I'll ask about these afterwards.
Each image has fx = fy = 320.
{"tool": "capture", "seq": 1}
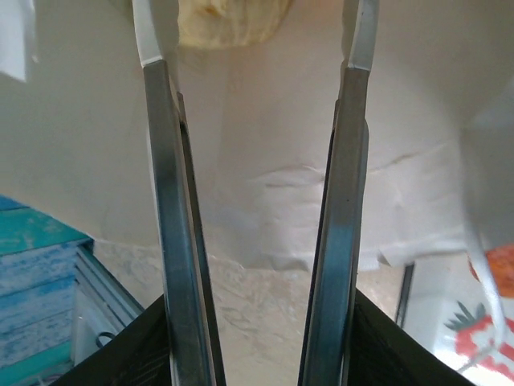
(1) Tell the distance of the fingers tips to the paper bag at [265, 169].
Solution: around 19.7 centimetres
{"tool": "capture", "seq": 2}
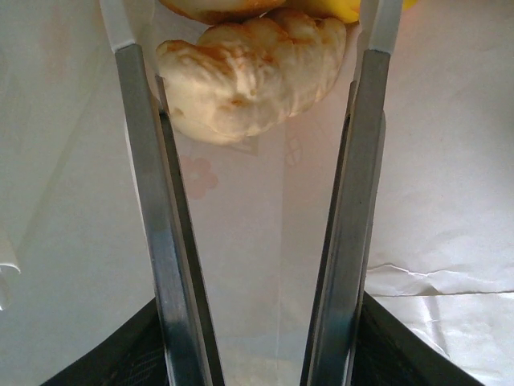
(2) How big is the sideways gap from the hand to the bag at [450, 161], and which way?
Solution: right 10.2 centimetres
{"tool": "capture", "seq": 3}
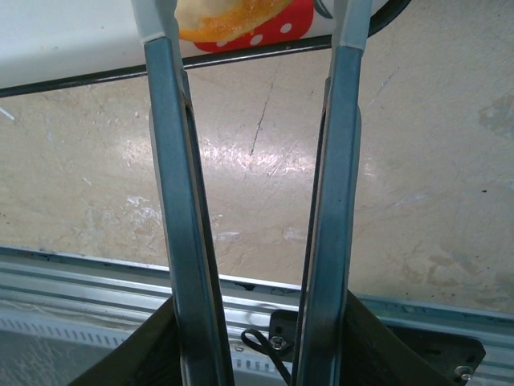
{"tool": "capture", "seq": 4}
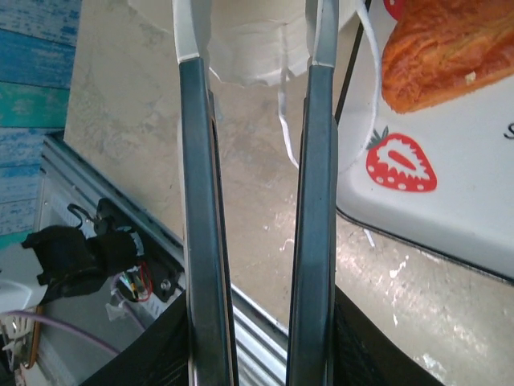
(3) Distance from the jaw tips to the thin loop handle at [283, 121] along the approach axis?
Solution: around 24.7 centimetres
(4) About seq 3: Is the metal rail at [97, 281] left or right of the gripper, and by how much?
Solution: left 17.5 centimetres
